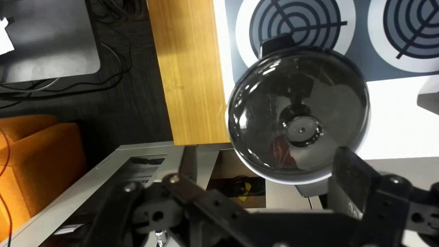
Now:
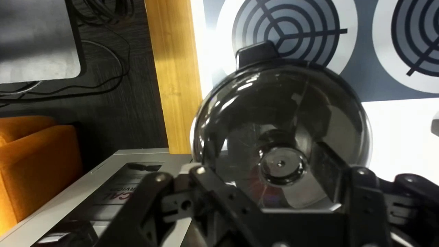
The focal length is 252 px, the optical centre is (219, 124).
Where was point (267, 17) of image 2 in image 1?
[280, 13]
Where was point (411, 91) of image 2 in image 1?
[400, 71]
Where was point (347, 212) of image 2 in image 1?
on the gripper
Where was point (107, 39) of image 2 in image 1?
[106, 37]
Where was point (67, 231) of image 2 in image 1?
[80, 222]
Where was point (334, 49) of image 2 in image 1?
[336, 38]
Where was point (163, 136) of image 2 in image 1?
[165, 130]
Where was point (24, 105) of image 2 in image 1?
[24, 104]
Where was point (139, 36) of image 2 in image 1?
[137, 32]
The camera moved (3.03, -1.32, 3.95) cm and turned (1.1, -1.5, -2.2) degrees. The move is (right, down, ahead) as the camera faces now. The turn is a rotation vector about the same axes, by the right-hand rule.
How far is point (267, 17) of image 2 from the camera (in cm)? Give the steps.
Match in image 1: (280, 13)
Lens distortion: small
Without the rotation = (280, 13) rotated by (-1.1, 1.5, 2.2) degrees = (291, 21)
Shift in x = 291 − 267 = 24 px
Pixels from centre = 291 − 219 = 72 px
Depth = (focal length × move right − pixels from centre × move ahead) / shift = (252 × 3.03 − 72 × 3.95) / 24 = (763.56 − 284.4) / 24 = 479.16 / 24 = 20.0 cm
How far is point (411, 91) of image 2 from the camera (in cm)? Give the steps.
Match in image 1: (400, 71)
Lens distortion: small
Without the rotation = (400, 71) rotated by (-1.1, 1.5, 2.2) degrees = (411, 82)
Shift in y = 82 − 91 = -9 px, too small to triangulate
Depth ≈ 20.9 cm
